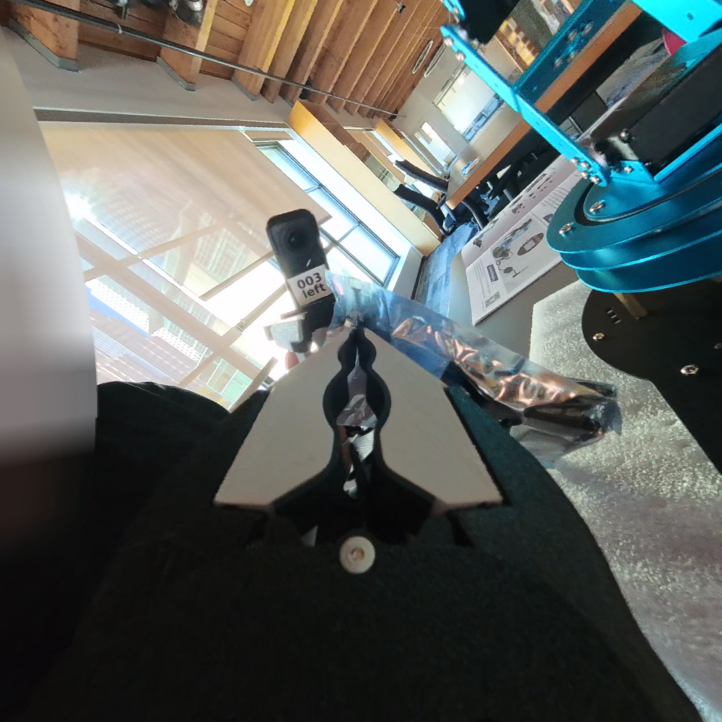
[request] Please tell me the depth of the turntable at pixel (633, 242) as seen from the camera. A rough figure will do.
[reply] 13 cm
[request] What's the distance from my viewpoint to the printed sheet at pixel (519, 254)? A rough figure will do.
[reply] 39 cm
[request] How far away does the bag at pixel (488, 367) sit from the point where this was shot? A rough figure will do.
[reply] 13 cm
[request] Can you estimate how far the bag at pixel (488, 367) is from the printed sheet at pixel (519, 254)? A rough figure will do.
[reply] 34 cm
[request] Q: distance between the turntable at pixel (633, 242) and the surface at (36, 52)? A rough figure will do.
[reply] 342 cm
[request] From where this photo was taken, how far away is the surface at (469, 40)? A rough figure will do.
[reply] 17 cm
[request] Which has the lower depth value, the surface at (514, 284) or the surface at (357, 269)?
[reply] the surface at (514, 284)
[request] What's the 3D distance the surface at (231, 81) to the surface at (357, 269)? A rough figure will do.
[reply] 278 cm
